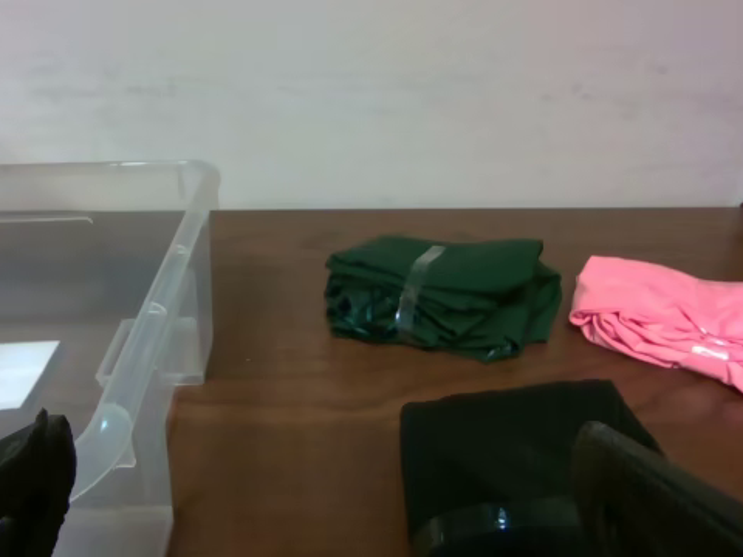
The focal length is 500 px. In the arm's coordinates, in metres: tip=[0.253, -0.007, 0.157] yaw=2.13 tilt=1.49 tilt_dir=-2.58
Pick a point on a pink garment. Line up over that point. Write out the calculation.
Pink garment: pixel (726, 330)
Spot straight below the gripper: below the image
Offset right in the image ≈ 0.274 m
Offset up in the image ≈ 0.220 m
Image right, in the arm's axes = (cos(yaw), sin(yaw)) = (cos(2.13), sin(2.13)) = (-0.531, 0.848)
Image up, in the arm's axes = (-sin(yaw), cos(yaw)) = (-0.848, -0.531)
Move = offset right × image right + offset up × image up = 0.274 × (-0.531, 0.848) + 0.220 × (-0.848, -0.531) = (-0.332, 0.116) m
Target = tip + move = (0.253, -0.007) + (-0.332, 0.116) = (-0.079, 0.109) m
Distance to move = √((-0.332)² + 0.116²) = 0.352 m
Lined up already (within 0.02 m)? 0.352 ≥ 0.02, so no
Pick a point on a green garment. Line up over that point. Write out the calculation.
Green garment: pixel (489, 288)
Spot straight below the gripper: below the image
Offset right in the image ≈ 0.116 m
Offset up in the image ≈ 0.253 m
Image right, in the arm's axes = (cos(yaw), sin(yaw)) = (cos(2.13), sin(2.13)) = (-0.531, 0.848)
Image up, in the arm's axes = (-sin(yaw), cos(yaw)) = (-0.848, -0.531)
Move = offset right × image right + offset up × image up = 0.116 × (-0.531, 0.848) + 0.253 × (-0.848, -0.531) = (-0.276, -0.036) m
Target = tip + move = (0.253, -0.007) + (-0.276, -0.036) = (-0.023, -0.043) m
Distance to move = √((-0.276)² + (-0.036)²) = 0.278 m
Lined up already (within 0.02 m)? 0.278 ≥ 0.02, so no
